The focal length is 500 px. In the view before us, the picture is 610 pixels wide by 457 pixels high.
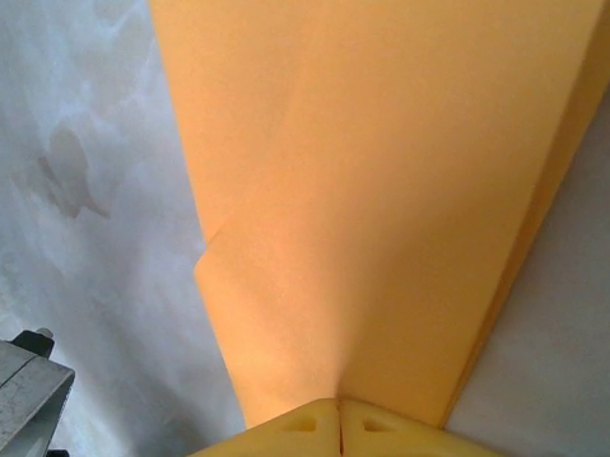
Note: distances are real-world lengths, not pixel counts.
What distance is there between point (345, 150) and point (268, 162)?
0.057 ft

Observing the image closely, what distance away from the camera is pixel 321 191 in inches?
2.97

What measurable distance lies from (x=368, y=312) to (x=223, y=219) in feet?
0.12

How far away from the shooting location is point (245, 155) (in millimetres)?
86

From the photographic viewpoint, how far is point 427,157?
0.06 m

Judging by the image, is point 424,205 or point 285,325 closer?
point 424,205

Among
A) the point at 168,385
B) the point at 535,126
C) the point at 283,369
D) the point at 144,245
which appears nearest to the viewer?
the point at 535,126

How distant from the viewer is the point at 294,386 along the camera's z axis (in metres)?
0.10

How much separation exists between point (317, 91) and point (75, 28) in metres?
0.08

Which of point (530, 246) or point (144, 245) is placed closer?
point (530, 246)

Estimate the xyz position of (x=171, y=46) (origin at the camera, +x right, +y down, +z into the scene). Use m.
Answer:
(-0.024, -0.033, 0.092)

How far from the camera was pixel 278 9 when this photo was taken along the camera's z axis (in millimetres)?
70

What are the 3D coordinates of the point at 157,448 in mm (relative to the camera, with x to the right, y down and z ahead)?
(-52, 78, 179)

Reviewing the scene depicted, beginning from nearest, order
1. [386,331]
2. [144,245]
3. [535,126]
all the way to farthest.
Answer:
[535,126] < [386,331] < [144,245]

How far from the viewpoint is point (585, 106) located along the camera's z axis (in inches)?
1.86

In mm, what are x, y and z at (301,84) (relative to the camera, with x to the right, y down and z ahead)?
(0, -20, 72)

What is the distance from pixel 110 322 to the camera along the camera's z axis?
17.0cm

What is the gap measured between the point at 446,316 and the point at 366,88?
32mm

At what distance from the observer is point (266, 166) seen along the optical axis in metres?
0.08

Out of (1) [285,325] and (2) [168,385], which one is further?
(2) [168,385]

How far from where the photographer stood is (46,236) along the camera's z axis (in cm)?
18.8

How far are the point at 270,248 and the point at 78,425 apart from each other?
0.740ft

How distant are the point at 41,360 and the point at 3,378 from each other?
0.01 m
